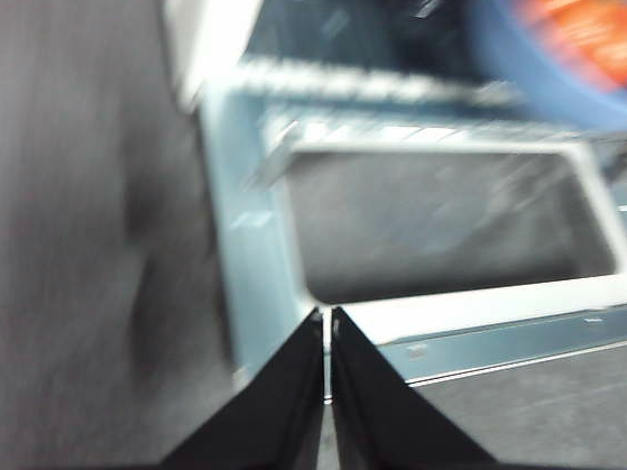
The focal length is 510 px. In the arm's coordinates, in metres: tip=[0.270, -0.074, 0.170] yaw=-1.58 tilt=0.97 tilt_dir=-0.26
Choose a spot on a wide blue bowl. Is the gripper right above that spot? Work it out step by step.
Wide blue bowl: at (507, 49)
Going straight down, the gripper lands at: (225, 422)
Error right in the image ≈ 0.109 m
Error up in the image ≈ 0.168 m
Image right, in the arm's axes = (cos(yaw), sin(yaw)) = (cos(-1.58), sin(-1.58)) = (-0.009, -1.000)
Image up, in the arm's axes = (-sin(yaw), cos(yaw)) = (1.000, -0.009)
Move = error right × image right + error up × image up = 0.109 × (-0.009, -1.000) + 0.168 × (1.000, -0.009) = (0.167, -0.111) m
Goal = tip + move = (0.270, -0.074) + (0.167, -0.111) = (0.437, -0.185) m
Length of the move = √(0.167² + (-0.111)²) = 0.201 m
Lined up (within 0.02 m)? 0.201 ≥ 0.02, so no
